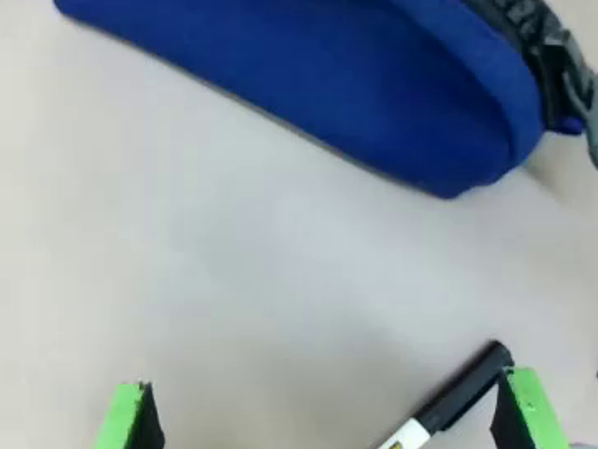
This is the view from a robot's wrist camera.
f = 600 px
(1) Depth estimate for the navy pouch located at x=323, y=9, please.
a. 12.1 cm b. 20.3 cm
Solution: b
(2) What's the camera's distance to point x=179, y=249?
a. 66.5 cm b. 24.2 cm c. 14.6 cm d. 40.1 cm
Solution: b
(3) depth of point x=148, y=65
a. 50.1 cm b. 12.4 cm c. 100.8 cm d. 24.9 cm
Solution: d
